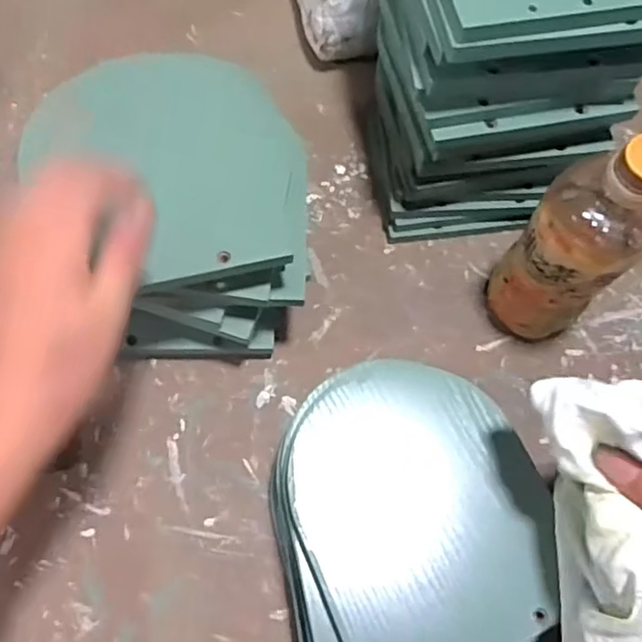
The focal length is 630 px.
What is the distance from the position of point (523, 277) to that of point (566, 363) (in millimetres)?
107

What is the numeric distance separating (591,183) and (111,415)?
0.364m

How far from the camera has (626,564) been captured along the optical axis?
0.286 m

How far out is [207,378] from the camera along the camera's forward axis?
48.6 cm

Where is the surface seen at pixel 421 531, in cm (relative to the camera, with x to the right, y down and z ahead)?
(5.9, 12.4, 37.5)

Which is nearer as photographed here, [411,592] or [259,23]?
[411,592]

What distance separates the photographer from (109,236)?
282mm

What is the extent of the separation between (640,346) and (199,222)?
36.8cm

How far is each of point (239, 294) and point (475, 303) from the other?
217 mm

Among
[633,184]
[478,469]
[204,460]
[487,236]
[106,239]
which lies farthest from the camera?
[487,236]

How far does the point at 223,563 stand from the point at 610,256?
32.0 centimetres

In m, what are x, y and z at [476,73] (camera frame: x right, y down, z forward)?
(0.097, -0.155, 0.393)

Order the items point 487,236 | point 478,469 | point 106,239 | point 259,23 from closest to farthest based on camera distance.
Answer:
point 106,239 → point 478,469 → point 487,236 → point 259,23

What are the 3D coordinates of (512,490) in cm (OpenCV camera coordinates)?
(11.5, 10.2, 38.2)

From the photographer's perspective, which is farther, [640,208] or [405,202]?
[405,202]

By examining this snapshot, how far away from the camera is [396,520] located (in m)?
0.377

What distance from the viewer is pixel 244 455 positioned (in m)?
0.464

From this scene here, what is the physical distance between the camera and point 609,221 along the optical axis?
1.198ft

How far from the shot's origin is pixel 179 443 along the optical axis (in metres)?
0.465

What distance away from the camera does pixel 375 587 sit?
362 millimetres

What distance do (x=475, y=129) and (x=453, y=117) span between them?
0.068ft

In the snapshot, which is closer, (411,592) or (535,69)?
(411,592)

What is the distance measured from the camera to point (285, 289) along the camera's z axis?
1.382ft
